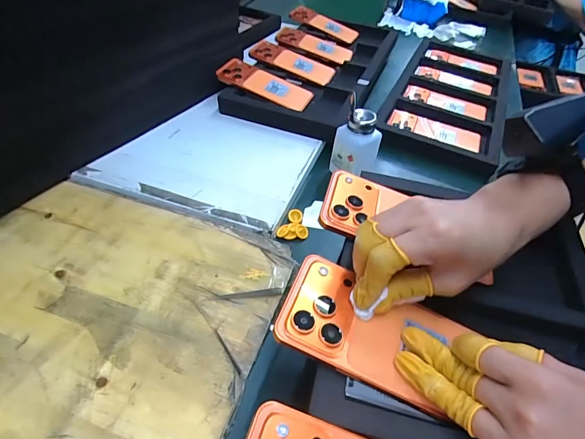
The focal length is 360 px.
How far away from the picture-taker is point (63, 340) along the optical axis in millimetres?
369

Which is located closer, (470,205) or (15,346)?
(470,205)

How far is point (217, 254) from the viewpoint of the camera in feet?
1.48

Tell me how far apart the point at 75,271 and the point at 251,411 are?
26.1 centimetres

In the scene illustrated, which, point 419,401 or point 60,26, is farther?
point 60,26

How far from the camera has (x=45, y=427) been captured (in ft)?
1.03

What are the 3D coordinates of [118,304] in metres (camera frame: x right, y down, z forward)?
(-0.187, 0.092, 0.398)

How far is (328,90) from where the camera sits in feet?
2.39

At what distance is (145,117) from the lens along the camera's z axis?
60.9cm

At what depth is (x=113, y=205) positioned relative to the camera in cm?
50.5

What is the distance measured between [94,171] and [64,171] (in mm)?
39

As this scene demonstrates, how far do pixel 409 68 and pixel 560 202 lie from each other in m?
0.69

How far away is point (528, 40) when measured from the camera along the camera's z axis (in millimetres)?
1299

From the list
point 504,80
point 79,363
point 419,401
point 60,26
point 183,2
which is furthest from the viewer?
point 504,80

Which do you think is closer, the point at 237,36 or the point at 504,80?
the point at 237,36

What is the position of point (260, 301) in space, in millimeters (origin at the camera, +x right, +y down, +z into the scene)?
(-35, 93, 409)

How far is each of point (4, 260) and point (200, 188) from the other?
242 millimetres

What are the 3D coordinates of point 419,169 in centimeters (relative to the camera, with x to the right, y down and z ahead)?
(22.6, -8.8, 64.0)

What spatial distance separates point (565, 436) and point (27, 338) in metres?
0.45

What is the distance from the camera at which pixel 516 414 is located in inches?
7.30

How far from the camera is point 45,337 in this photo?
0.37 m

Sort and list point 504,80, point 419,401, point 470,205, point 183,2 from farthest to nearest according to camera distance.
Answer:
point 504,80, point 183,2, point 470,205, point 419,401

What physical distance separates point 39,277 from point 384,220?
39.0 centimetres
